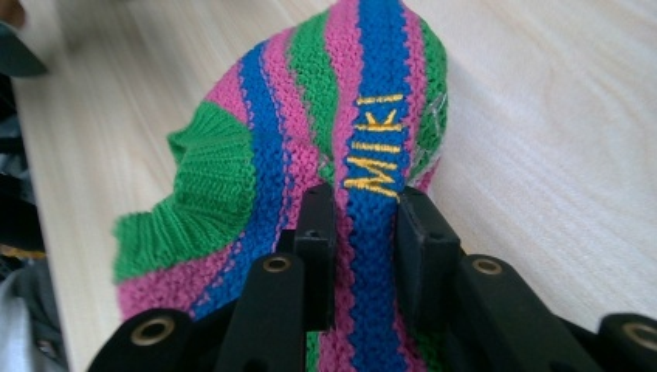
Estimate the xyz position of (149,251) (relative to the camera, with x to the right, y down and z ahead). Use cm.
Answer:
(-5.6, 2.1, 10.4)

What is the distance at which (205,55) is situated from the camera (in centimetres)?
20.2

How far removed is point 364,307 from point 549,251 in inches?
2.99

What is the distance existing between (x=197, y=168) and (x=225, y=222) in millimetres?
20

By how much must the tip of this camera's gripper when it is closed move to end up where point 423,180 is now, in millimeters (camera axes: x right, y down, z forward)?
(27, -8, 13)

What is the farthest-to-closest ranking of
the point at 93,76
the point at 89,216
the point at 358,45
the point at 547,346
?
the point at 93,76, the point at 89,216, the point at 358,45, the point at 547,346

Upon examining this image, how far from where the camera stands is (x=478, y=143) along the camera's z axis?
0.14 meters

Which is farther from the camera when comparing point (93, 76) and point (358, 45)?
point (93, 76)

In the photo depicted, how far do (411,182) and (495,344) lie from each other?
0.06m

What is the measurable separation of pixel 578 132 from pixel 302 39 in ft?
0.35

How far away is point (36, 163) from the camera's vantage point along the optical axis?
218 mm

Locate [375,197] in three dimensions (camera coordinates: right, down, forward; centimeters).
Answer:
(1.2, 0.3, 8.8)

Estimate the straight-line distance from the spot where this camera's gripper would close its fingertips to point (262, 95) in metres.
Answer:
0.05

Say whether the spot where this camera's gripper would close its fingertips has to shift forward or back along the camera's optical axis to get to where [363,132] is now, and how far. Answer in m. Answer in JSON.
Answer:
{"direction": "back", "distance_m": 0.019}

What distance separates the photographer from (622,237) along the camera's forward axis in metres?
0.11

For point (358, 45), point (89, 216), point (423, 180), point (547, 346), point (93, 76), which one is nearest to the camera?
point (547, 346)

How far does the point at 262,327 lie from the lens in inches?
2.02

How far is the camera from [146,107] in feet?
0.67

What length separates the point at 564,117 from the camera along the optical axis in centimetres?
12.7

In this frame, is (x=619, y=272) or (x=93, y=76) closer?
(x=619, y=272)

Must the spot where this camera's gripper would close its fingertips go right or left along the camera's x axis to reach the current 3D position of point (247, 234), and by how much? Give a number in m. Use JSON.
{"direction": "left", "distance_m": 0.034}

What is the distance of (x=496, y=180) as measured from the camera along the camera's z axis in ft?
0.42

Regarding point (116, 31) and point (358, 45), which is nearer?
point (358, 45)

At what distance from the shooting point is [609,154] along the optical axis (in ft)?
0.39

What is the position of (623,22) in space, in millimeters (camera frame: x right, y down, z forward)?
(116, -64, 131)

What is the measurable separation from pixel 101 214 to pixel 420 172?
0.579 feet
